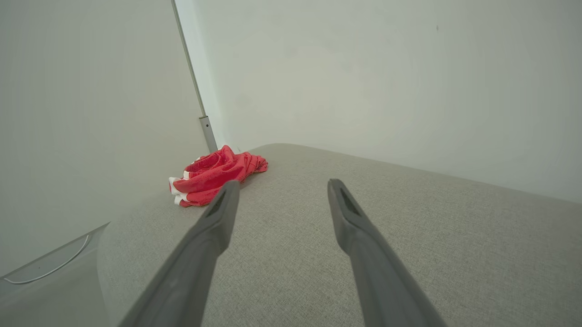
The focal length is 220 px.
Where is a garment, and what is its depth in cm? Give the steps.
Pixel: (205, 178)
Edge pixels: (175, 196), (250, 154)
Apparent span = √((250 − 175)² + (196 − 154)²) = 86 px
True span ≈ 16.2 cm
Distance = focal length × true span ÷ apparent span = 220 × 16.2 ÷ 86 = 41.4 cm
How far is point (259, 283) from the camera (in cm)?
23.9
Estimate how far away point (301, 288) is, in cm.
22.4
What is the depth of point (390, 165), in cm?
42.3
